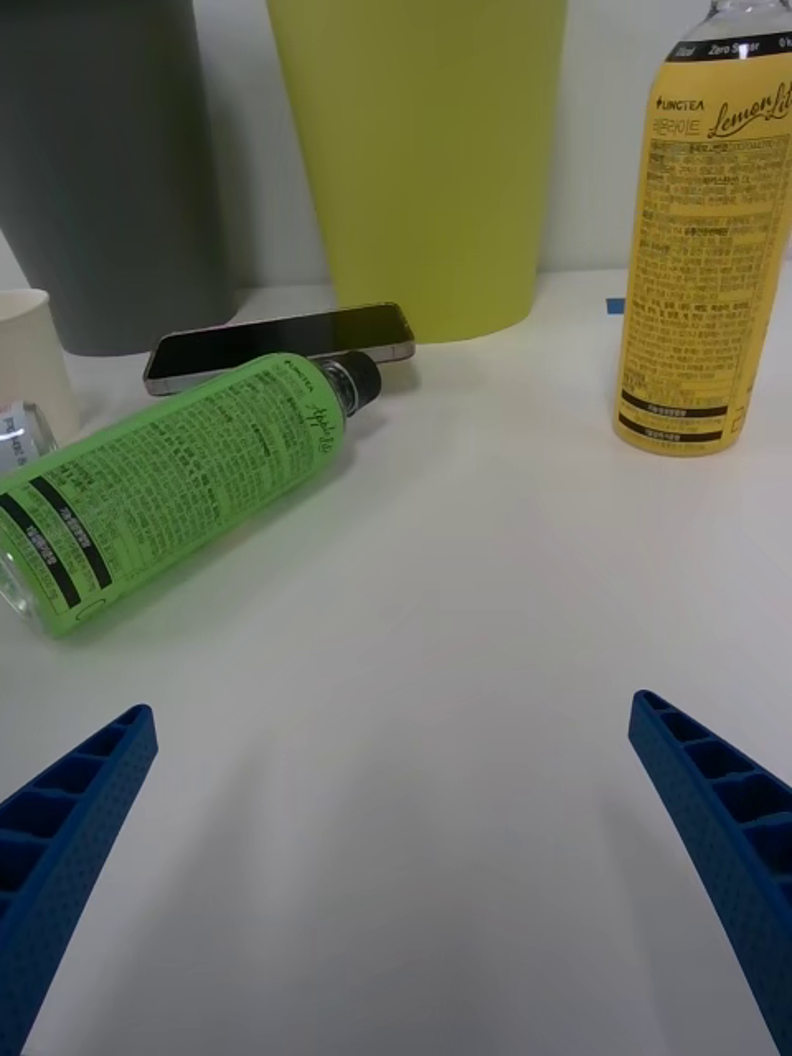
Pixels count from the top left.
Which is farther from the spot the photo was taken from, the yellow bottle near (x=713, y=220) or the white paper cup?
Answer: the white paper cup
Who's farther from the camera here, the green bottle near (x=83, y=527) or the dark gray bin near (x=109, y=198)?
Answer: the dark gray bin
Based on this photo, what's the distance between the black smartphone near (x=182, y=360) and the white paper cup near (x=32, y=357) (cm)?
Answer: 8.1 cm
